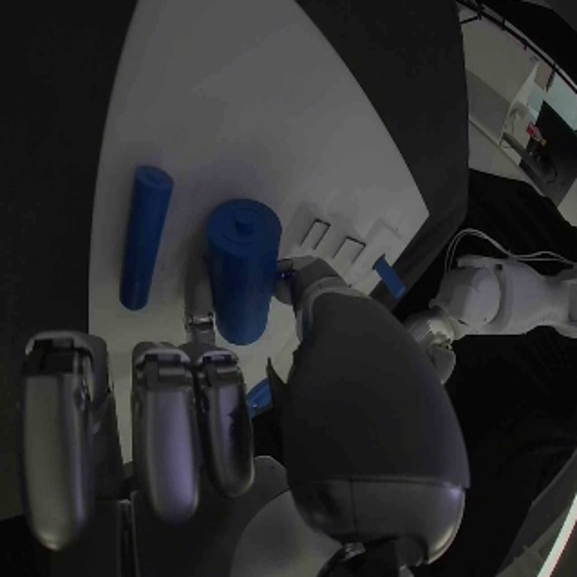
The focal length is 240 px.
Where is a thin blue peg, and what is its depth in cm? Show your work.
Location: (147, 234)
Edges: (134, 310), (155, 169)
Size in the image = √((155 - 134)² + (310 - 169)²) = 143 px
True size ≈ 4.9 cm
Depth = focal length × true size / size in the image = 240 × 4.9 / 143 = 8.2 cm
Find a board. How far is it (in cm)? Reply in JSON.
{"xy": [245, 84], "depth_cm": 7.6}
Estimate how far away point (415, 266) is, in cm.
46.6
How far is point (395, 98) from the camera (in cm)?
11.6
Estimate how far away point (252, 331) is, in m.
0.136
